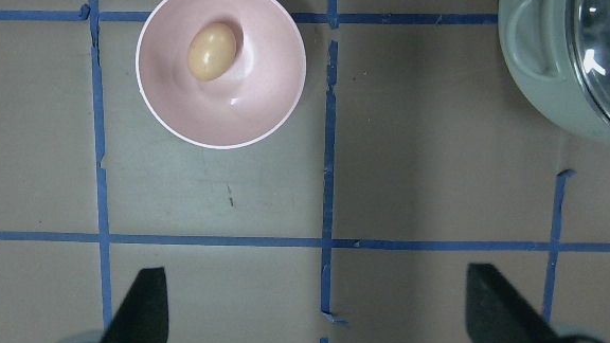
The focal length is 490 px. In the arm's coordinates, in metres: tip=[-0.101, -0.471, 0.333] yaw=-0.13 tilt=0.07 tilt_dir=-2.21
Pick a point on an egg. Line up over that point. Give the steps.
Egg: at (212, 51)
Going straight down, the gripper lands at: (298, 103)
Error right in the image ≈ -0.081 m
Error up in the image ≈ 0.056 m
Image right, in the arm's axes = (cos(yaw), sin(yaw)) = (cos(-0.13), sin(-0.13)) = (0.992, -0.130)
Image up, in the arm's axes = (-sin(yaw), cos(yaw)) = (0.130, 0.992)
Move = error right × image right + error up × image up = -0.081 × (0.992, -0.130) + 0.056 × (0.130, 0.992) = (-0.073, 0.066) m
Target = tip + move = (-0.101, -0.471) + (-0.073, 0.066) = (-0.174, -0.405) m
Distance to move = √((-0.073)² + 0.066²) = 0.098 m
Lined up before the move (within 0.02 m)? 0.098 ≥ 0.02, so no
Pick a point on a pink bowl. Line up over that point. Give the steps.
Pink bowl: at (231, 111)
Going straight down, the gripper lands at: (298, 103)
Error right in the image ≈ -0.067 m
Error up in the image ≈ -0.004 m
Image right, in the arm's axes = (cos(yaw), sin(yaw)) = (cos(-0.13), sin(-0.13)) = (0.992, -0.130)
Image up, in the arm's axes = (-sin(yaw), cos(yaw)) = (0.130, 0.992)
Move = error right × image right + error up × image up = -0.067 × (0.992, -0.130) + (-0.004) × (0.130, 0.992) = (-0.067, 0.005) m
Target = tip + move = (-0.101, -0.471) + (-0.067, 0.005) = (-0.168, -0.466) m
Distance to move = √((-0.067)² + 0.005²) = 0.067 m
Lined up before the move (within 0.02 m)? 0.067 ≥ 0.02, so no
